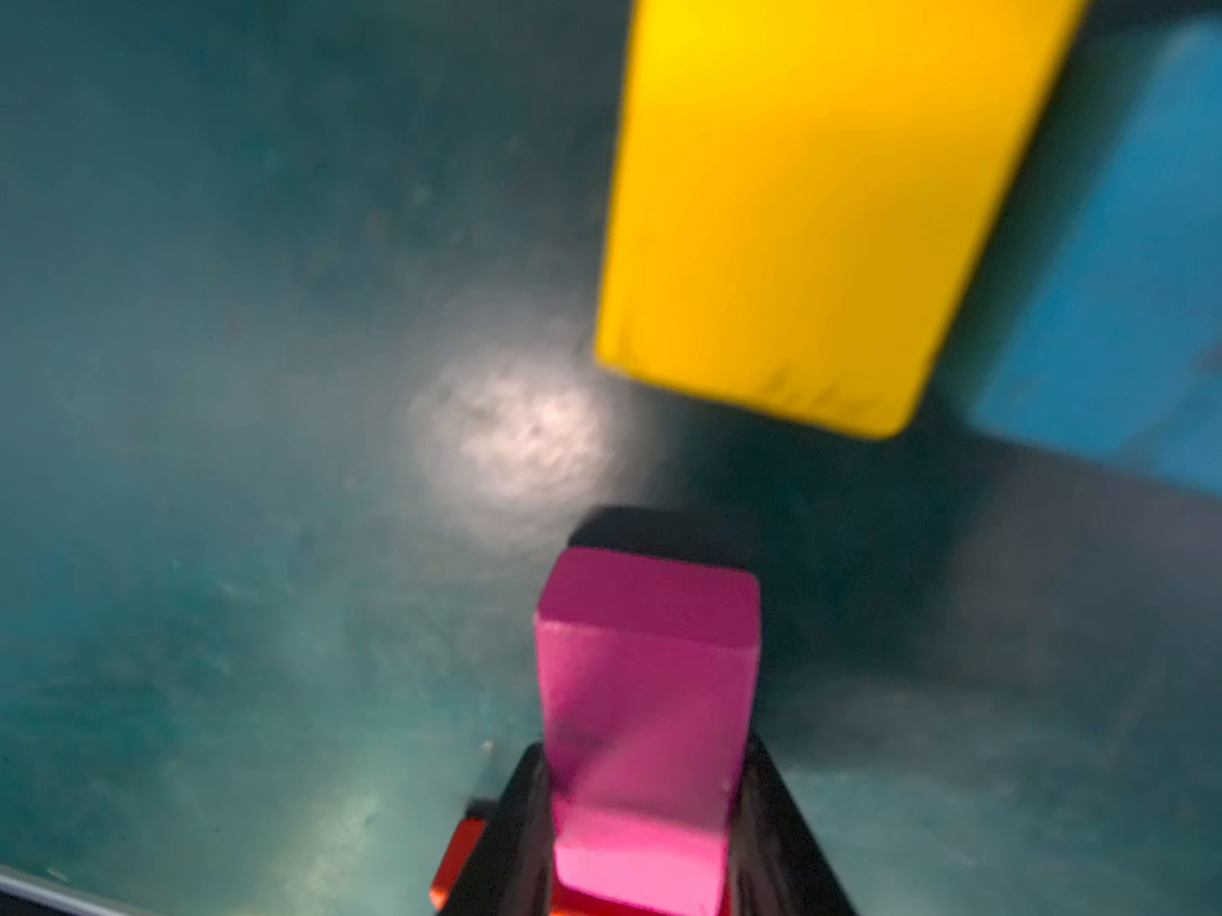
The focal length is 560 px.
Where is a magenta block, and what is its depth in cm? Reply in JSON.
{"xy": [649, 629], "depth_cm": 7.0}
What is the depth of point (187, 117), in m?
0.068
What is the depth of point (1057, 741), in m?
0.085
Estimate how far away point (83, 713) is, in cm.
13.7
